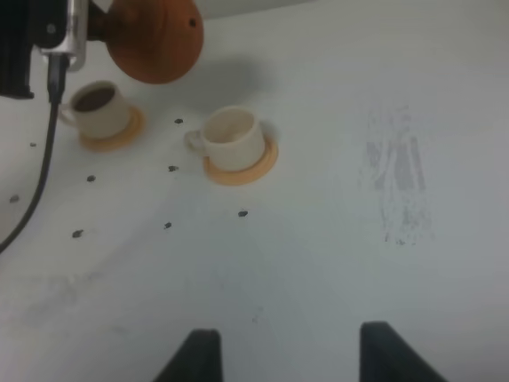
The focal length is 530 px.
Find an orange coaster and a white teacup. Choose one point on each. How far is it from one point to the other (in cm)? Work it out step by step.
Orange coaster: at (250, 175), depth ≈ 50.1 cm
White teacup: at (229, 138), depth ≈ 52.1 cm
Difference in the image plane ≈ 4.3 cm
Depth difference = 52.1 - 50.1 = 2.0 cm
Distance = √(difference in the image plane² + depth difference²) = √(4.3² + 2.0²) = 4.7 cm
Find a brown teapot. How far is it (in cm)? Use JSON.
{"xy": [153, 37], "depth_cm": 41.1}
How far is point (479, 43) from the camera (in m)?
0.561
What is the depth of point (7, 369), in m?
0.425
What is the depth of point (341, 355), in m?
0.372
